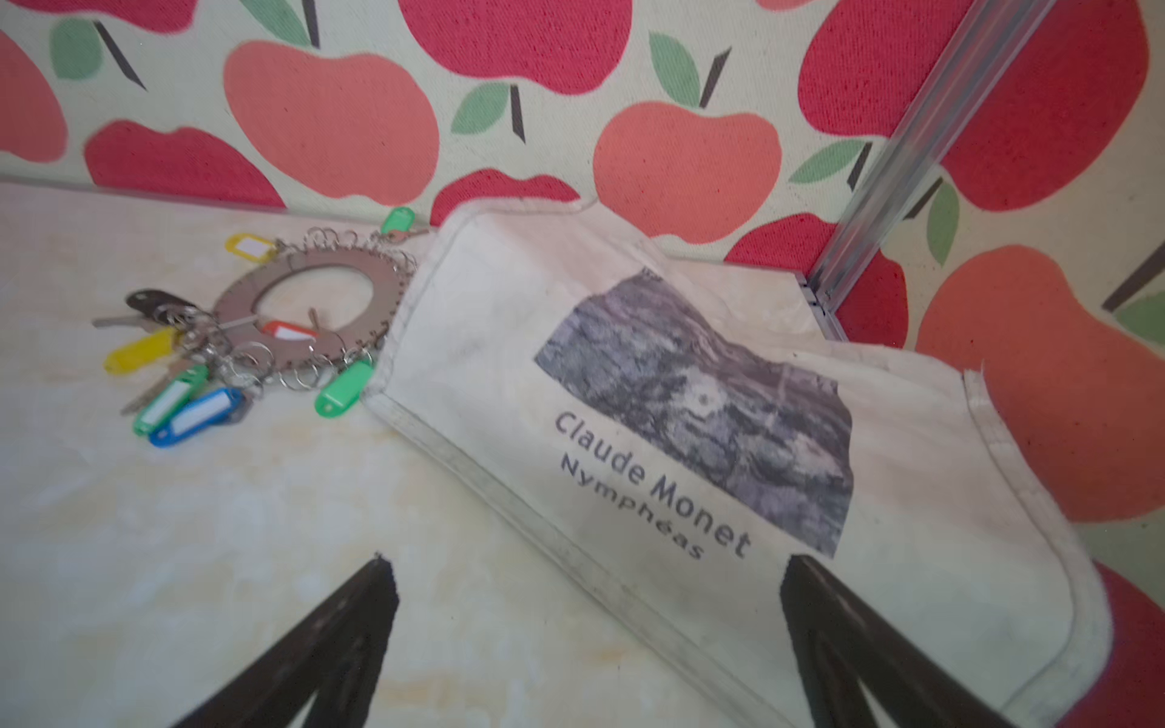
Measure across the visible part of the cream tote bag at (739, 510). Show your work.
True size ≈ 24.7 cm
Edges: (665, 659), (825, 340)
Apparent size = √((825 − 665)² + (659 − 340)²) = 357 px
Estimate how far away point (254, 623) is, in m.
0.198
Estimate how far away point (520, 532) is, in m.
0.241
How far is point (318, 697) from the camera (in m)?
0.077
